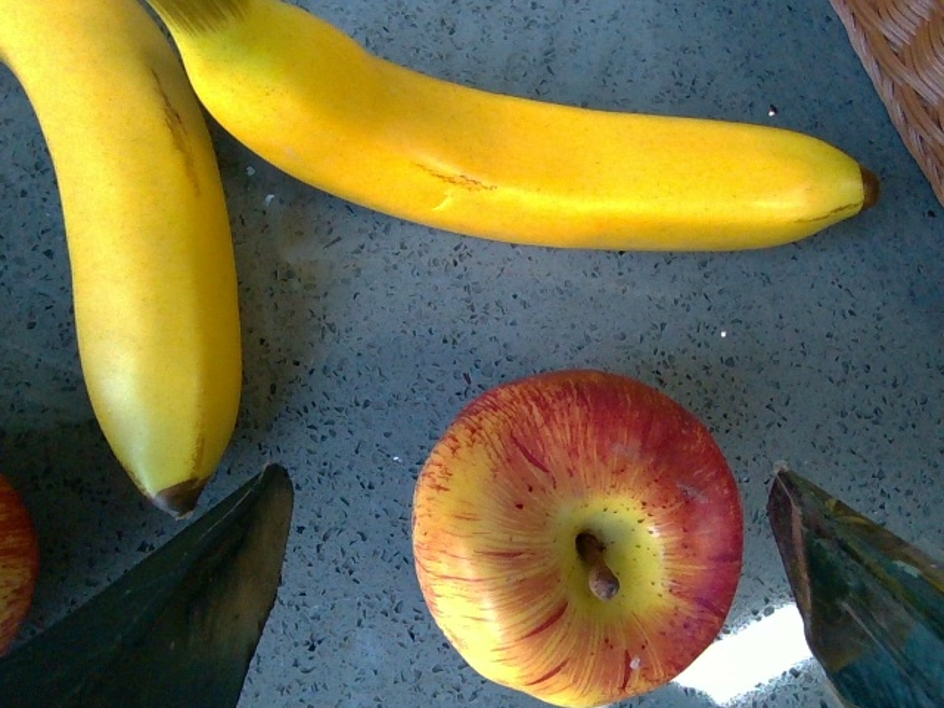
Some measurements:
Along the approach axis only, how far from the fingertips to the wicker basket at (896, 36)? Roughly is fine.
16 cm
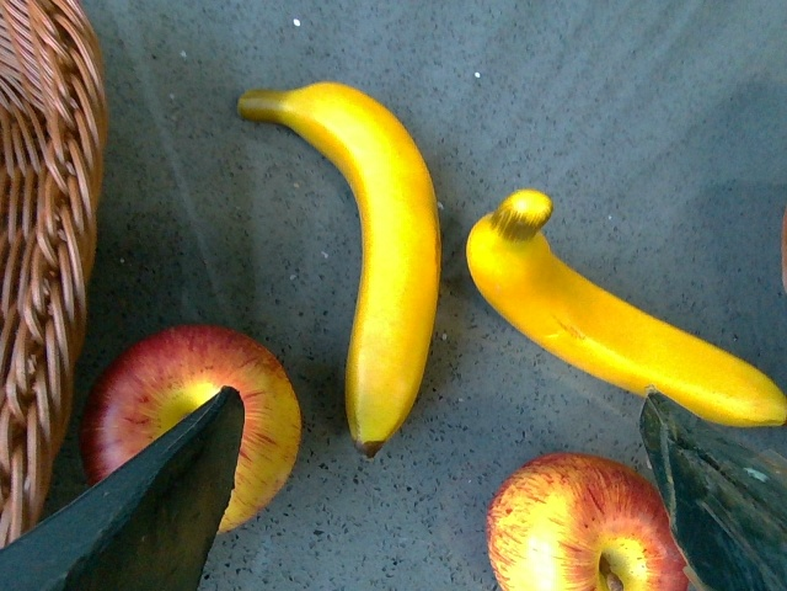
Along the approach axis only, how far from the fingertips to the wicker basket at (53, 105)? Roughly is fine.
10 cm
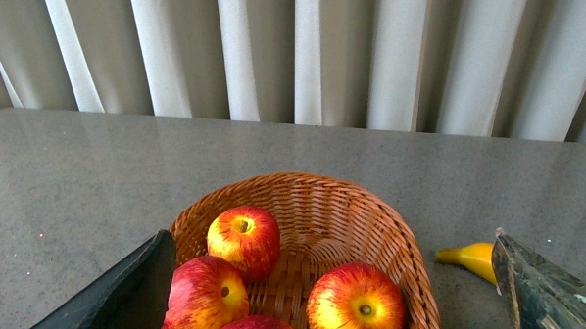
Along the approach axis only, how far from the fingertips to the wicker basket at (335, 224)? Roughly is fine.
26 cm
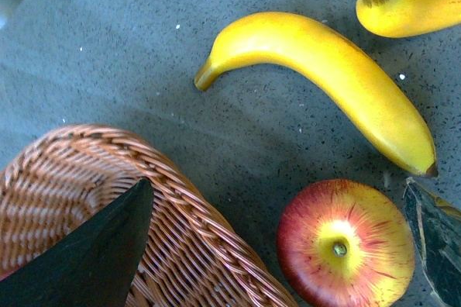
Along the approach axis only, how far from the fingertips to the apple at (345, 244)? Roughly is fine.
3 cm
